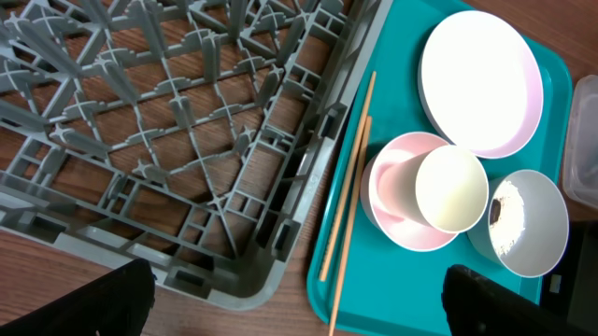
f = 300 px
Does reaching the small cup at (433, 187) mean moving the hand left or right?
Right.

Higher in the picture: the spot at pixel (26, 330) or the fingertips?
The fingertips.

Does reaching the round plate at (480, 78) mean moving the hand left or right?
Right.

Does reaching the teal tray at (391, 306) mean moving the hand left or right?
Right.

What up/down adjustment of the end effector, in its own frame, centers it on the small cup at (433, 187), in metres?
0.058 metres down.

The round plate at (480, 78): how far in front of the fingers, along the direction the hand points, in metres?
Approx. 0.329 metres.

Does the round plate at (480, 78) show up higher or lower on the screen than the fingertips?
Higher.

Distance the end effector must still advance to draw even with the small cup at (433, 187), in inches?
Approx. 6.3 inches.

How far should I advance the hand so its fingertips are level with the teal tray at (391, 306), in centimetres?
Approx. 16.3 centimetres.

